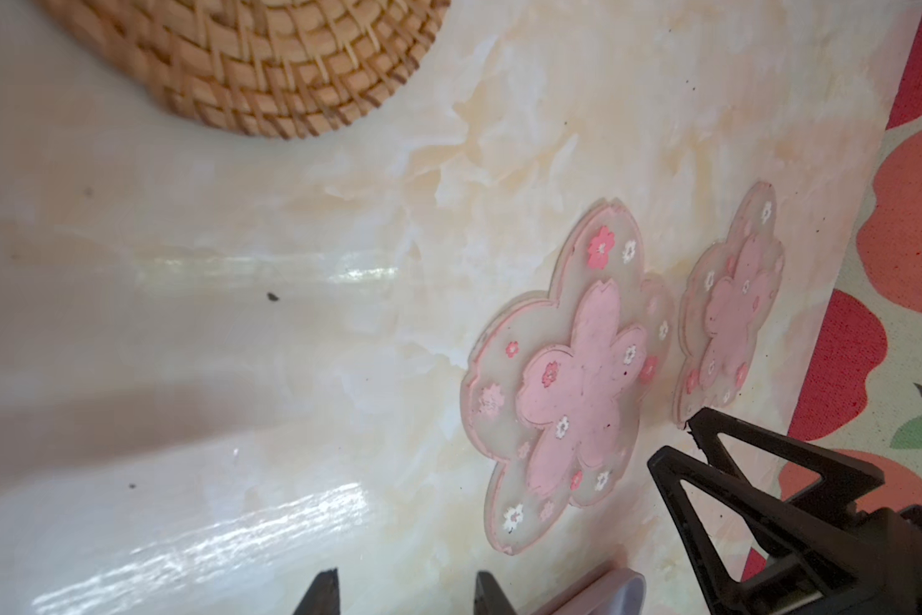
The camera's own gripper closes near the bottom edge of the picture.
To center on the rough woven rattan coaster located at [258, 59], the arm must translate left.
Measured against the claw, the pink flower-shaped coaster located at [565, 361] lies right.
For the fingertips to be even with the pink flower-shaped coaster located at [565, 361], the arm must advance 107 mm.
